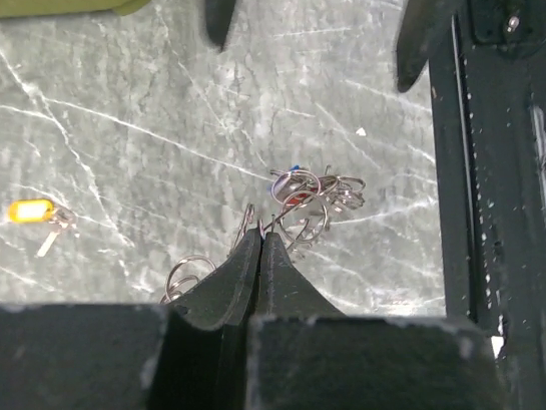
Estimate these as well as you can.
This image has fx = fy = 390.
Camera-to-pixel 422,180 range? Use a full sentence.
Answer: The camera is separated from pixel 422,180 by 38.2 cm.
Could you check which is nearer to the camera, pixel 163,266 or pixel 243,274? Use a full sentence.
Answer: Of pixel 163,266 and pixel 243,274, the one in front from the camera's view is pixel 243,274.
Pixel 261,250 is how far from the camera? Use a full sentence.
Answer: In this image, the depth of pixel 261,250 is roughly 12.4 cm.
